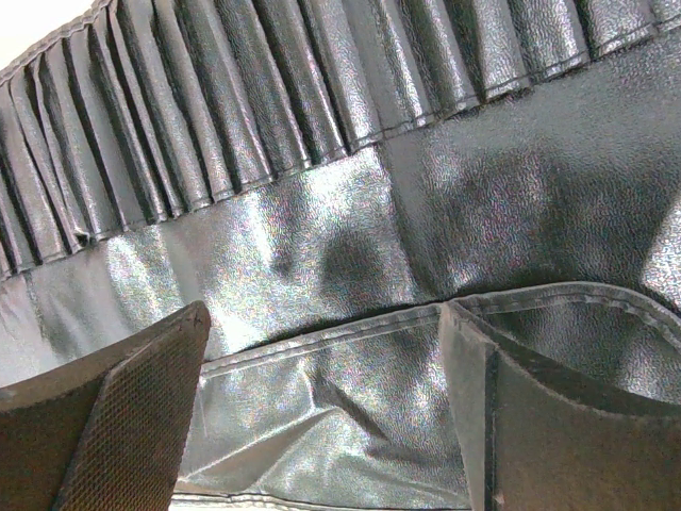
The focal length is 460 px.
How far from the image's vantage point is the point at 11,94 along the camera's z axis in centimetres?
21.7

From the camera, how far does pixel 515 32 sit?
123 millimetres

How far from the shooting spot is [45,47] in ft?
0.659

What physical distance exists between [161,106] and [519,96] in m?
0.130

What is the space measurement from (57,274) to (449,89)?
205 mm

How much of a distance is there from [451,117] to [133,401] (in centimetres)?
11.2

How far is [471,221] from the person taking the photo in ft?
0.460

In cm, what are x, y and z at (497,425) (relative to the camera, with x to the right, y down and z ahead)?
(3.2, 3.4, 9.2)

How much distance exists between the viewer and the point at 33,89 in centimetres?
21.0

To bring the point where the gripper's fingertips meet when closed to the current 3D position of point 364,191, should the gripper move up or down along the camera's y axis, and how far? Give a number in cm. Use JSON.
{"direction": "up", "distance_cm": 4.0}

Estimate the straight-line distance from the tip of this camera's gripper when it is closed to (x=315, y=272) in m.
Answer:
0.023

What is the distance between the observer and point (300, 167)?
159mm

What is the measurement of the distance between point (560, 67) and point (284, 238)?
4.06 inches

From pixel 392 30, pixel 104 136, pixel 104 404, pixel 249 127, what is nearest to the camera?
pixel 104 404

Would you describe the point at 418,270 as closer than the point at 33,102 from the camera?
Yes

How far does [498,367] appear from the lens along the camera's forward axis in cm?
9.3

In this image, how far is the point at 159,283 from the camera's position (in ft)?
0.660

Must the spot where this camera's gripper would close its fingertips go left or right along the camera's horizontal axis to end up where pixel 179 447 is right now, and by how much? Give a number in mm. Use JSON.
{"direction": "left", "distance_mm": 37}

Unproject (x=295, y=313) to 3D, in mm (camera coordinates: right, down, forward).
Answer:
(-17, 22, 176)

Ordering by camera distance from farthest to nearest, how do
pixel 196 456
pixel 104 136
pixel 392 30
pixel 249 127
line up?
pixel 196 456 → pixel 104 136 → pixel 249 127 → pixel 392 30

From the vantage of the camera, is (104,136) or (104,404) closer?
(104,404)

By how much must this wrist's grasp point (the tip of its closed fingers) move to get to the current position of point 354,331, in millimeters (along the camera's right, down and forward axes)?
(10, 9, 17)

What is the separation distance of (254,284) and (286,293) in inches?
0.58

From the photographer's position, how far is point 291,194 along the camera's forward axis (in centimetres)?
16.4

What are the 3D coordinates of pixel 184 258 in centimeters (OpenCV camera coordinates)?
(-6.5, 0.1, 19.2)

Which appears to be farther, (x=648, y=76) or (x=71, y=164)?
(x=71, y=164)

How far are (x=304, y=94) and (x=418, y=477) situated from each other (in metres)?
0.143
